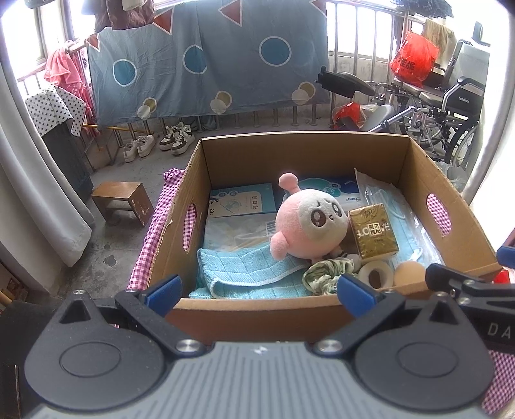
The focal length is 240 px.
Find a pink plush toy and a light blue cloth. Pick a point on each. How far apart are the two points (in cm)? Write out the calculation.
Pink plush toy: pixel (312, 223), depth ≈ 26.8 cm
Light blue cloth: pixel (247, 274), depth ≈ 27.7 cm
Gap in the image plane ≈ 9.5 cm
Depth gap = 27.7 - 26.8 = 0.9 cm
Straight-line distance = √(gap in the image plane² + depth gap²) = √(9.5² + 0.9²) = 9.5 cm
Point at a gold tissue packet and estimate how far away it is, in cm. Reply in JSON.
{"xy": [376, 242], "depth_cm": 28.0}
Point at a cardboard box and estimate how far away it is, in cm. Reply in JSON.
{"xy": [388, 157], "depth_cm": 38.1}
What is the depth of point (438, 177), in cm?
29.4
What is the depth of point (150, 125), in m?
1.753
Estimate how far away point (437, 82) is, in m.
1.034
